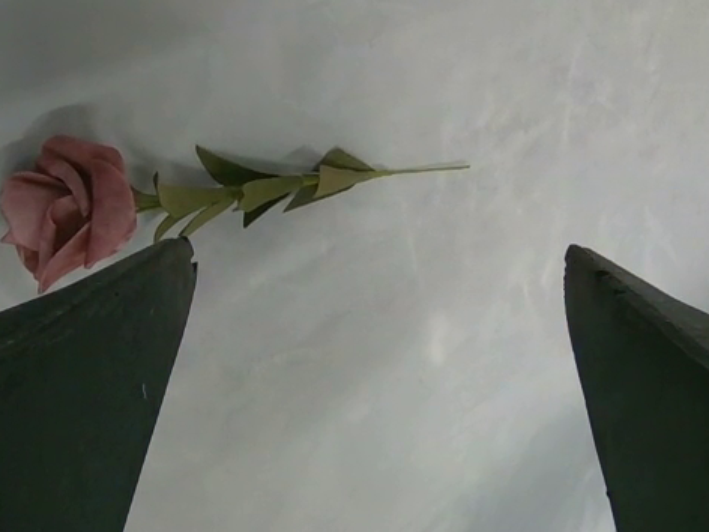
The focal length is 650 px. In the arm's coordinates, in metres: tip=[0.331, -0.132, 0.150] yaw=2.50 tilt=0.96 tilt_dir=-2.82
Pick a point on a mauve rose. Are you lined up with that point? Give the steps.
Mauve rose: at (69, 215)
Spot straight below the gripper: (180, 188)
Offset right in the image ≈ -0.042 m
Offset up in the image ≈ -0.003 m
Image right, in the arm's axes = (cos(yaw), sin(yaw)) = (cos(2.50), sin(2.50)) = (-0.801, 0.598)
Image up, in the arm's axes = (-sin(yaw), cos(yaw)) = (-0.598, -0.801)
Move = offset right × image right + offset up × image up = -0.042 × (-0.801, 0.598) + (-0.003) × (-0.598, -0.801) = (0.035, -0.023) m
New position = tip + move = (0.331, -0.132) + (0.035, -0.023) = (0.366, -0.155) m
Length of the move = √(0.035² + (-0.023)²) = 0.042 m
Lined up (within 0.02 m)? 0.042 ≥ 0.02, so no
